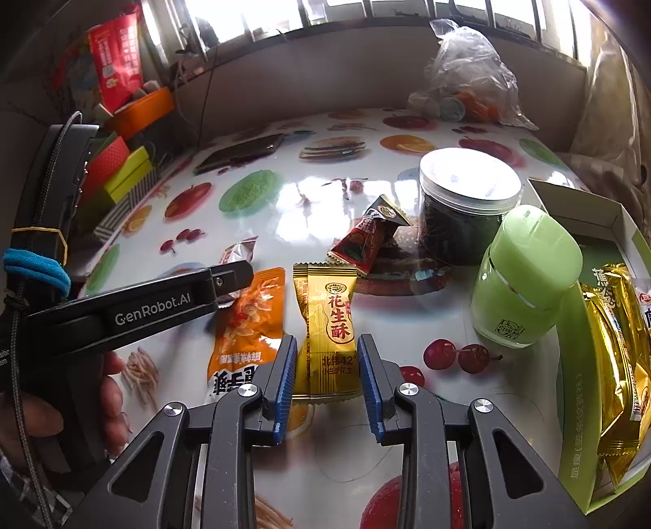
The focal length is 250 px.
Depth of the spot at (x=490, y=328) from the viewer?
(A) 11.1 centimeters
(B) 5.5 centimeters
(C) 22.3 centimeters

(A)

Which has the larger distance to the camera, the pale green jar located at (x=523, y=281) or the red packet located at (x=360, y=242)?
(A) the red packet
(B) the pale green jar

(A)

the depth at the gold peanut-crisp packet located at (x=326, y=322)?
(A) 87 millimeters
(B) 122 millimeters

(B)

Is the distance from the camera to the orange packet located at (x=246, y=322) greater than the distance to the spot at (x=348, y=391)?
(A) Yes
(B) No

(A)

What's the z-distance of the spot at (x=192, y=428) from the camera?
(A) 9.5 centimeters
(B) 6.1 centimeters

(B)

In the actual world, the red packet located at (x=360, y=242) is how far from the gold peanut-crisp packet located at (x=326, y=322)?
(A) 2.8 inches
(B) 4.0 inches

(A)

